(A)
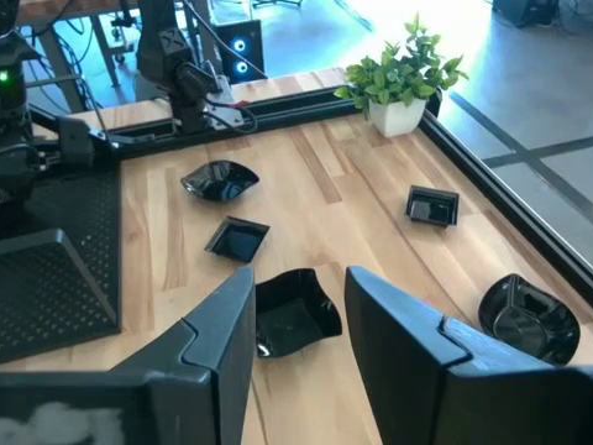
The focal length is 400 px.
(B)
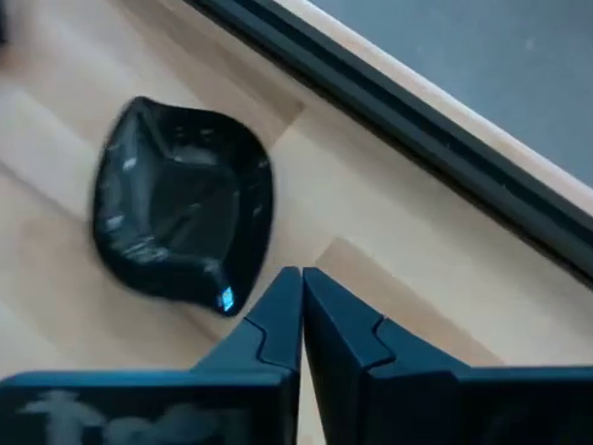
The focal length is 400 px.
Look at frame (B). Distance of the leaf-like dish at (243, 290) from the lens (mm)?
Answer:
The depth of the leaf-like dish at (243, 290) is 172 mm.
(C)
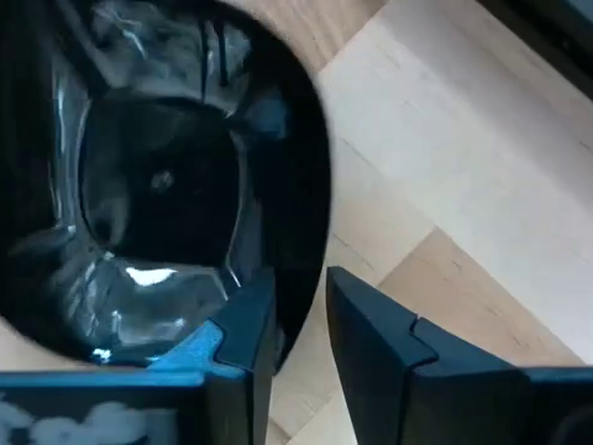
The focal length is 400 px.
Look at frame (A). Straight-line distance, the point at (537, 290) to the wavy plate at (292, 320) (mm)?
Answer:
The Euclidean distance from the point at (537, 290) to the wavy plate at (292, 320) measures 249 mm.
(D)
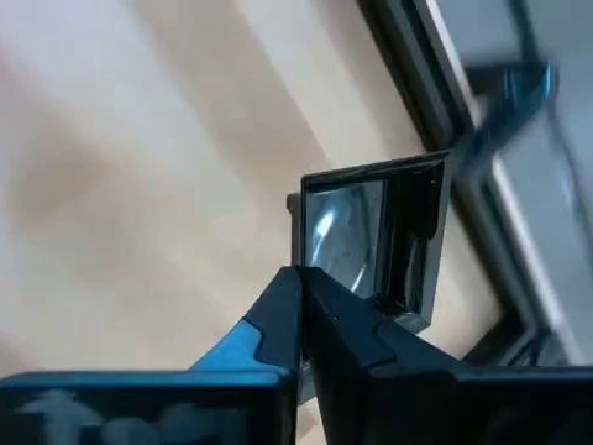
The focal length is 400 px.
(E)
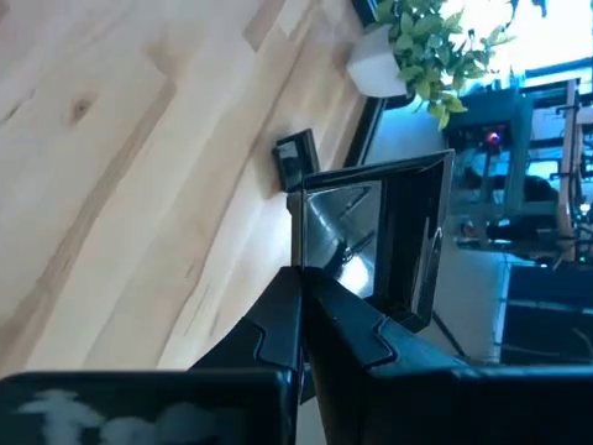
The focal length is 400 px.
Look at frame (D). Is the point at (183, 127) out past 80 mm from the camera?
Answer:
yes
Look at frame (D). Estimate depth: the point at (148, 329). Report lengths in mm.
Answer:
In camera coordinates, the point at (148, 329) has a depth of 181 mm.
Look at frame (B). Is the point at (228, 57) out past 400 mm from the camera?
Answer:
no
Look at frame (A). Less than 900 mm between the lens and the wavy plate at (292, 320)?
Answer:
yes
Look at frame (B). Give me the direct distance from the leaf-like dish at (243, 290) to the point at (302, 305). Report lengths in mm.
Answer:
The Euclidean distance from the leaf-like dish at (243, 290) to the point at (302, 305) measures 92 mm.
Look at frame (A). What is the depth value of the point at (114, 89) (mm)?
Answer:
Measured from the camera, the point at (114, 89) is 2457 mm away.
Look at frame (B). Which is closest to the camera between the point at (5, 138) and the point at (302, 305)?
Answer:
In the depth comparison of the point at (5, 138) and the point at (302, 305), the closer one is the point at (302, 305).
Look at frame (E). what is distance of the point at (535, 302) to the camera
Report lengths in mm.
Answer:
Along the camera's viewing axis, the point at (535, 302) is 4063 mm out.
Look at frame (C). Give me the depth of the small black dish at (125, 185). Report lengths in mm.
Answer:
The range from the camera to the small black dish at (125, 185) is 116 mm.
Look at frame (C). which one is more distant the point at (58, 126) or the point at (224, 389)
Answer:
When the point at (58, 126) and the point at (224, 389) are compared by camera distance, the farther is the point at (58, 126).
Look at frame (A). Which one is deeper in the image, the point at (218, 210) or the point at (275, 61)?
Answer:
Given the point at (275, 61) and the point at (218, 210), the farther one from the lens is the point at (275, 61).
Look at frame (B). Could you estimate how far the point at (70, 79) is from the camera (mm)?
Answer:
The point at (70, 79) sits 214 mm from the camera.
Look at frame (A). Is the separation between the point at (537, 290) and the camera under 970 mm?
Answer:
yes
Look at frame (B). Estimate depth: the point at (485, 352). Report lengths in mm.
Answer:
The camera is separated from the point at (485, 352) by 190 mm.
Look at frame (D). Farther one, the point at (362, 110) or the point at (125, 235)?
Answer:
Of the point at (362, 110) and the point at (125, 235), the more distant from the viewpoint is the point at (362, 110).
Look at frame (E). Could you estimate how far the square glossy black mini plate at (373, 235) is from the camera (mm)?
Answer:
Looking through the camera, the square glossy black mini plate at (373, 235) is about 133 mm away.
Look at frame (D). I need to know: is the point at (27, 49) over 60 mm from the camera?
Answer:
yes
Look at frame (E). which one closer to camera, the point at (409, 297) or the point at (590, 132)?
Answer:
Measured from the camera, the closer of the point at (409, 297) and the point at (590, 132) is the point at (409, 297).
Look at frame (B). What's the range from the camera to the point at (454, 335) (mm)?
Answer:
Along the camera's viewing axis, the point at (454, 335) is 192 mm out.
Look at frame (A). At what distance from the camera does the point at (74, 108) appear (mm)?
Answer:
From where the picture was taken, the point at (74, 108) is about 1564 mm away.
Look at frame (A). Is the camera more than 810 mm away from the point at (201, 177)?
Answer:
no
